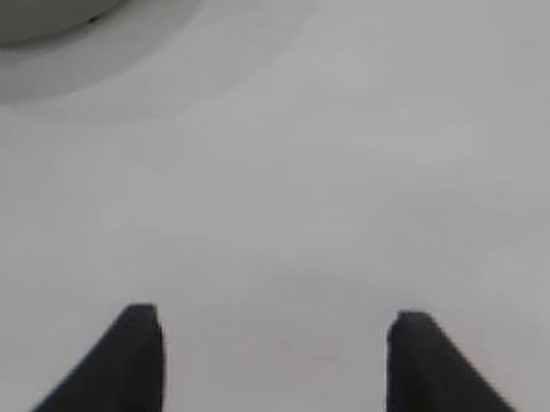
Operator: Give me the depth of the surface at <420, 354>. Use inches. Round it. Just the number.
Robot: 4
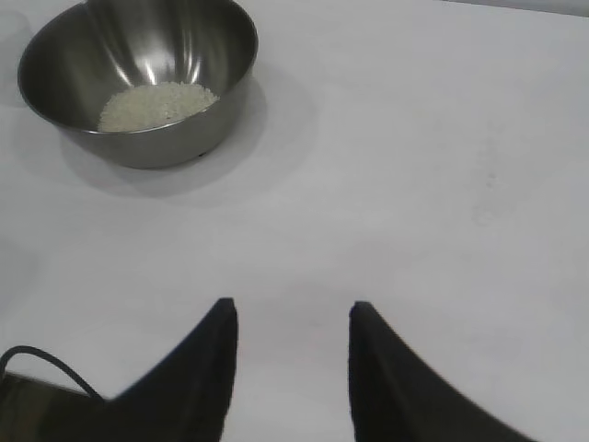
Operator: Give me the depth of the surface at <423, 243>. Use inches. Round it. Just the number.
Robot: 14
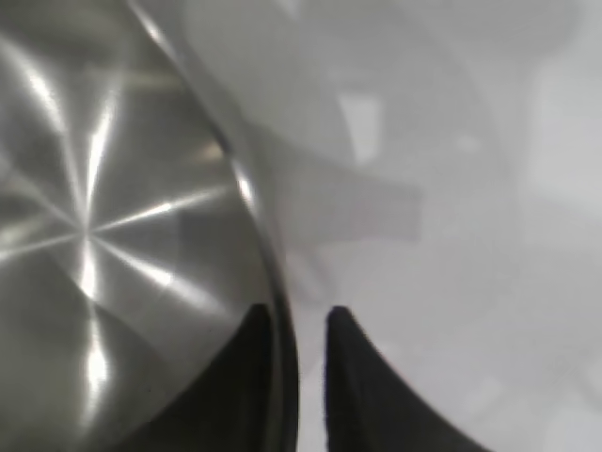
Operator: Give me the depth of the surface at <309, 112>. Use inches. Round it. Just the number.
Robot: 8
